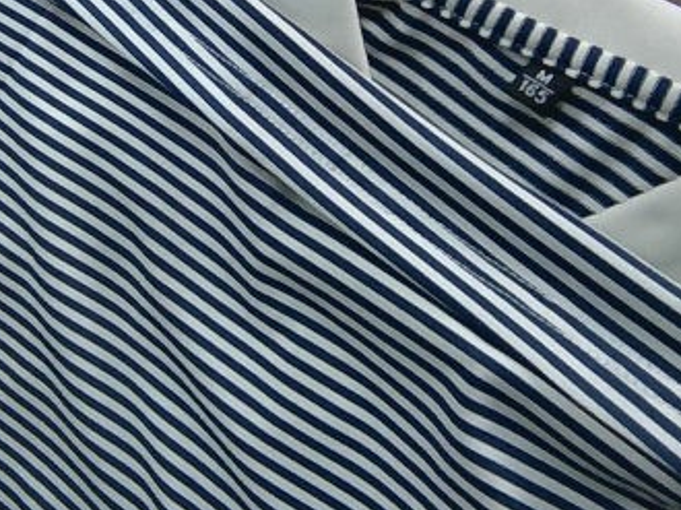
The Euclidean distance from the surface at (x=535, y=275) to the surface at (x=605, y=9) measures 77 millimetres.
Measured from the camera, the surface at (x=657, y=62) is 262 millimetres away.
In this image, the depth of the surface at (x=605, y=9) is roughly 265 millimetres.
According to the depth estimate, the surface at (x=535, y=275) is 254 millimetres from the camera.
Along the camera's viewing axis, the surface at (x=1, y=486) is 325 millimetres out.
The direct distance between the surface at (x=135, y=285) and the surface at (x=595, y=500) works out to 146 millimetres.
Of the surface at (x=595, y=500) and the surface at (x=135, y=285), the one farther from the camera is the surface at (x=135, y=285).
